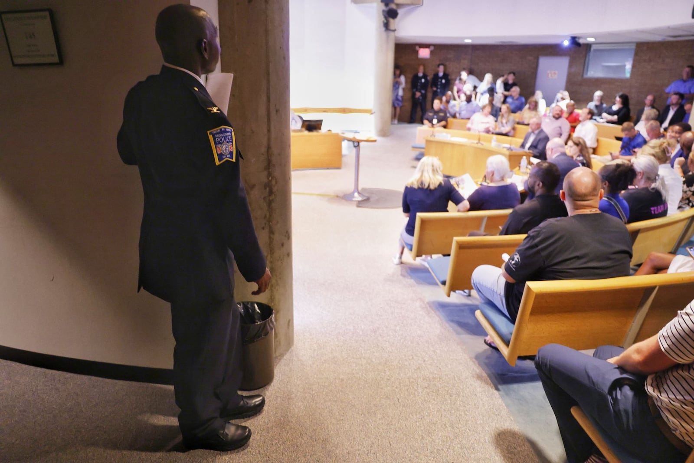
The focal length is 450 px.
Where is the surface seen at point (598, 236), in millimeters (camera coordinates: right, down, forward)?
(1198, 23, 2121)

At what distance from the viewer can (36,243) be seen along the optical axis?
2262 millimetres

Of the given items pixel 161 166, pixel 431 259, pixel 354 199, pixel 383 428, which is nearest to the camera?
pixel 161 166

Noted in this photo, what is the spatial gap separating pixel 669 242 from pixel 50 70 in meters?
4.25

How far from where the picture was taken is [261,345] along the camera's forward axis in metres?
2.28

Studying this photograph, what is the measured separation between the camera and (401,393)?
2.38 meters

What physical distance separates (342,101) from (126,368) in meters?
9.84

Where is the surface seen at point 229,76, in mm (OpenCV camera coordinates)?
(-497, -655, 1884)

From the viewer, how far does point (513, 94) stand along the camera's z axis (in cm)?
1076

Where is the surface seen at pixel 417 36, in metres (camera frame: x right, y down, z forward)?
(1.97, -5.44, 12.44)

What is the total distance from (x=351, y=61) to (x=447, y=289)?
9.70 meters

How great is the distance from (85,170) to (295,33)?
8.97 m

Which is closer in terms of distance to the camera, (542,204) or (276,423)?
(276,423)

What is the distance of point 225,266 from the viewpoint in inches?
69.9

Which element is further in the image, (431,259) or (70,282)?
(431,259)

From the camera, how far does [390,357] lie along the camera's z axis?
106 inches

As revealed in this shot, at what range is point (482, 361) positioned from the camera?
268 cm

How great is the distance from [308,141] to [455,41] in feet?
27.2

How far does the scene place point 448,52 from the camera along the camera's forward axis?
14.9 metres

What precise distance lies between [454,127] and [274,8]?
838cm

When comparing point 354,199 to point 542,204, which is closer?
point 542,204

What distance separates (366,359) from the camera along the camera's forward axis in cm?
268

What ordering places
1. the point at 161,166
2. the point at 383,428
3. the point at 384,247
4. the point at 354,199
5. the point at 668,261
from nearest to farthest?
the point at 161,166, the point at 383,428, the point at 668,261, the point at 384,247, the point at 354,199
